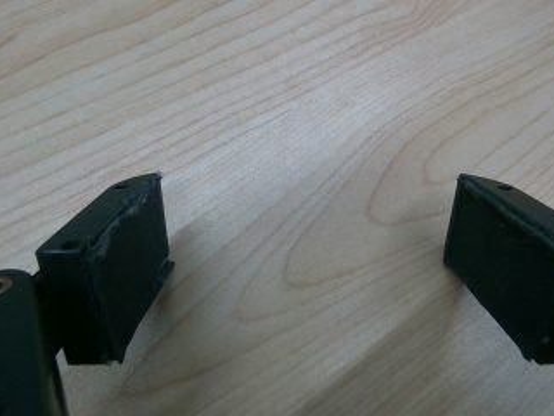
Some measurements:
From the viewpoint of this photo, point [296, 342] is 9.2 centimeters away.
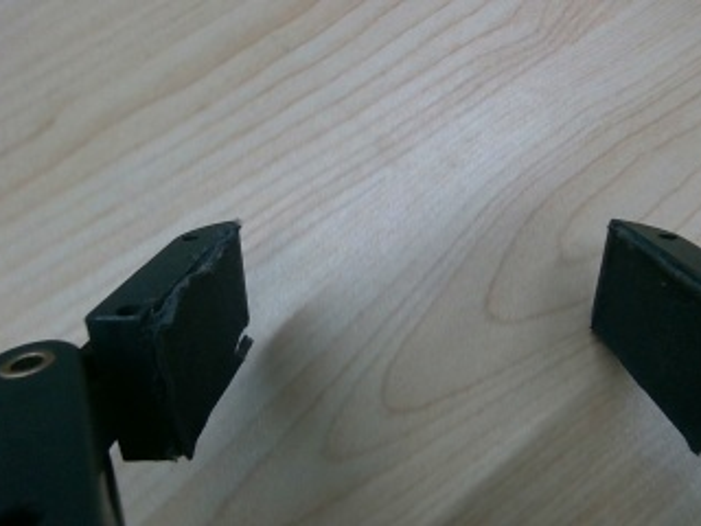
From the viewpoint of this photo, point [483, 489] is 9.0 centimeters away.
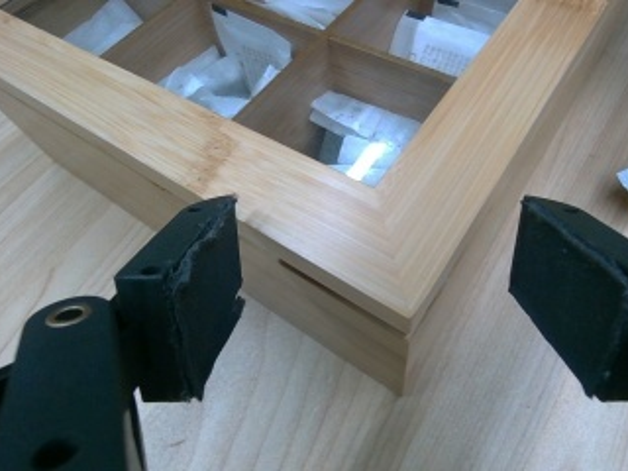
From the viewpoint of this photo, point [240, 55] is 18.6 centimeters away.
